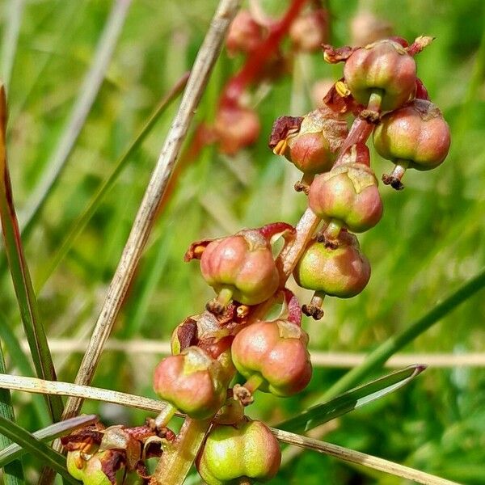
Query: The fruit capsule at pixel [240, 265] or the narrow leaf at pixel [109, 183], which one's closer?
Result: The fruit capsule is closer to the camera.
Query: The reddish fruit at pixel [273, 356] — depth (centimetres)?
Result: That's 8.4cm.
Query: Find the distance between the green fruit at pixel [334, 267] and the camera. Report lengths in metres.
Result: It's 0.087m away.
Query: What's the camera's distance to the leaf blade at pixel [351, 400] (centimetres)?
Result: The leaf blade at pixel [351, 400] sits about 9.6cm away.
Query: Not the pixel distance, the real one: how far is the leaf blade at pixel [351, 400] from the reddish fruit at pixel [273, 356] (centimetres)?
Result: The distance is about 1.4cm.
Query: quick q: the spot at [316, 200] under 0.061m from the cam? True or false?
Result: false
